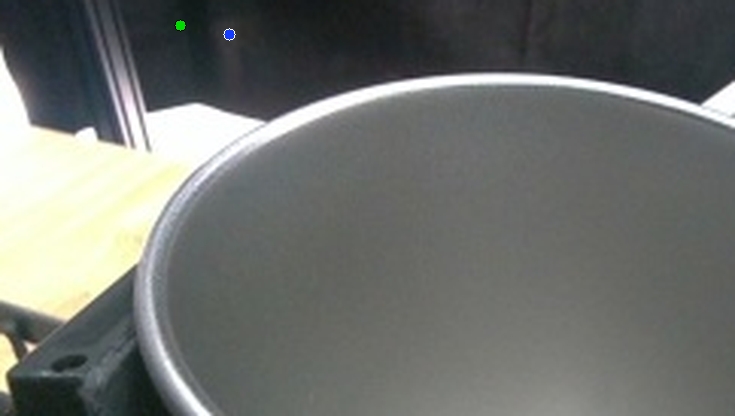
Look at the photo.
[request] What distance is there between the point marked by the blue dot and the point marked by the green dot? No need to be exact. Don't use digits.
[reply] eleven centimetres
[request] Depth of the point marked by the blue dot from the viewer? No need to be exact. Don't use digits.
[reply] one hundred thirty-nine centimetres
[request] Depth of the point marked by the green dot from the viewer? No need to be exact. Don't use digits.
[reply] one hundred forty-three centimetres
